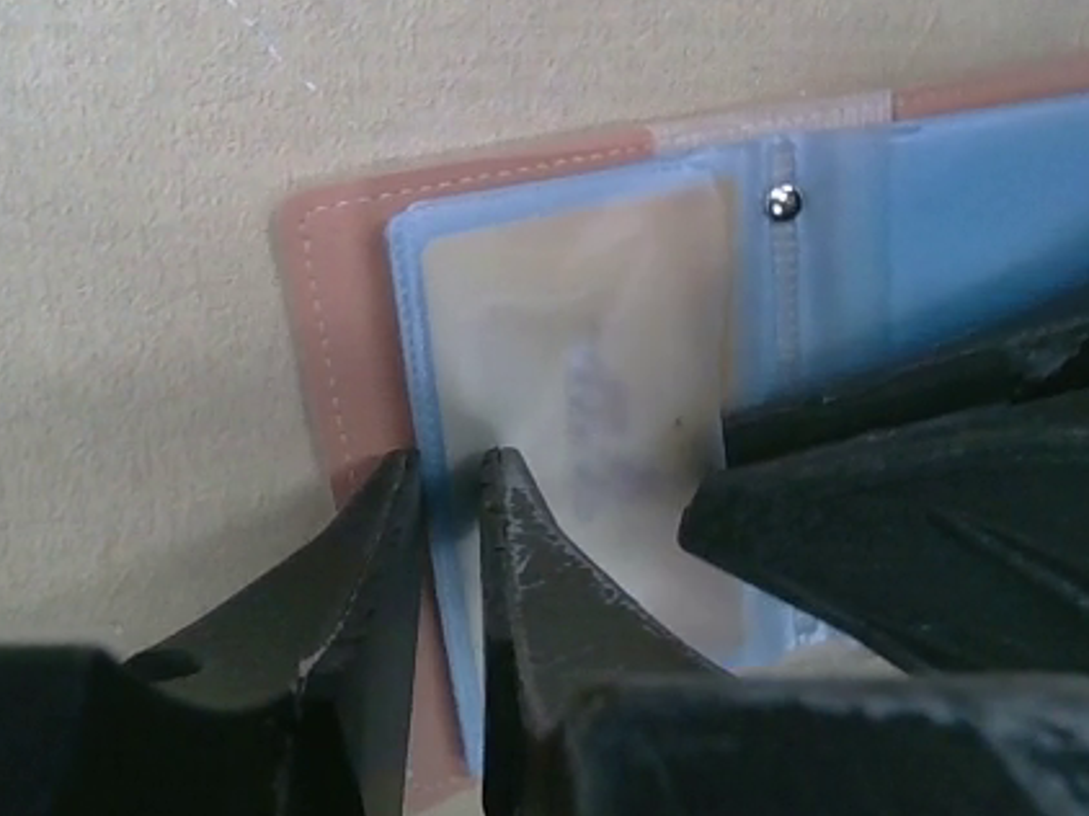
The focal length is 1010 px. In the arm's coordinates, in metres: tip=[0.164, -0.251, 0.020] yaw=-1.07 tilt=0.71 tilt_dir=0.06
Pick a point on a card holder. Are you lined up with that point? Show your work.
Card holder: pixel (584, 318)
Spot straight below the gripper: (434, 451)
Error right in the picture ≈ 0.024 m
Error up in the picture ≈ 0.020 m
Picture right, in the arm's axes = (cos(yaw), sin(yaw)) = (cos(-1.07), sin(-1.07)) = (0.480, -0.877)
Picture up, in the arm's axes = (-sin(yaw), cos(yaw)) = (0.877, 0.480)
Move = error right * picture right + error up * picture up = 0.024 * (0.480, -0.877) + 0.020 * (0.877, 0.480) = (0.029, -0.011) m
Goal = tip + move = (0.164, -0.251) + (0.029, -0.011) = (0.193, -0.262) m
Distance to move = sqrt(0.029^2 + (-0.011)^2) = 0.031 m
Lined up (within 0.02 m)? 0.031 >= 0.02, so no
